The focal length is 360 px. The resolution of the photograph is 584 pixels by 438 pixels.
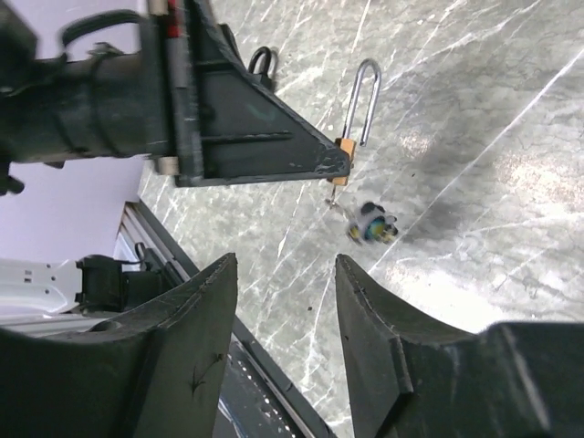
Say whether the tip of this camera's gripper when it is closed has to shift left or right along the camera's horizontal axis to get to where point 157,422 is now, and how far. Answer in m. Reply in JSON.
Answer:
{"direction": "left", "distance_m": 0.023}

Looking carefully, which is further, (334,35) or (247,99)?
(334,35)

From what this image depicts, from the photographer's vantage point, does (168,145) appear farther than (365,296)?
Yes

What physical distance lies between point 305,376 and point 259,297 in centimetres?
10.7

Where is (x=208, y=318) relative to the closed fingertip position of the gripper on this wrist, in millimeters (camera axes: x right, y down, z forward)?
(-21, 11, -46)

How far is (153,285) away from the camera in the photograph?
593 millimetres

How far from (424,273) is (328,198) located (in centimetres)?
12.4

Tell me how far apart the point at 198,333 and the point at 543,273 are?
21.7 centimetres

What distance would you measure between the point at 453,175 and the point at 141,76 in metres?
0.217

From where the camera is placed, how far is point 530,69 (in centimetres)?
23.7

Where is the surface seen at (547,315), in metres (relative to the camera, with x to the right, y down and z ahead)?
(0.151, 0.059, 0.215)

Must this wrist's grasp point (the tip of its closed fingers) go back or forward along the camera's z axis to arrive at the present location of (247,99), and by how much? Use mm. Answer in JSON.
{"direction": "forward", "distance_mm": 40}

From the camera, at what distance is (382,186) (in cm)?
31.4

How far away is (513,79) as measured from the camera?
244 millimetres

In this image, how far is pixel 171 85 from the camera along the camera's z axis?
179mm

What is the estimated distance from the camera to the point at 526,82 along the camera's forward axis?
0.238 m

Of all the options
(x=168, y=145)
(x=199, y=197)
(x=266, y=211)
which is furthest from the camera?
(x=199, y=197)

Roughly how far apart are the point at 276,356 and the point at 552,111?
33.1 cm

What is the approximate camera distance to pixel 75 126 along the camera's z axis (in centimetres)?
19.3

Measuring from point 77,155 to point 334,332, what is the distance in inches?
9.93

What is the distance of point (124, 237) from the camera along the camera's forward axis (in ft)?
2.640

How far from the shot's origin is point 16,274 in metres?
0.446

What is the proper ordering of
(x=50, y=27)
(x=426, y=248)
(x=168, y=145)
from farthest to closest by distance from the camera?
(x=50, y=27), (x=426, y=248), (x=168, y=145)

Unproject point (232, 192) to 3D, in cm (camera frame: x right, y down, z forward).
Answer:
(-9.2, -3.3, 49.5)

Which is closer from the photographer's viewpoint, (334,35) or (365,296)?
(365,296)

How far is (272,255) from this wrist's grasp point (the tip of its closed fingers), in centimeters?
26.9

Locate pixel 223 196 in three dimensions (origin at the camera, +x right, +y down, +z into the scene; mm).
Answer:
(-108, -29, 511)
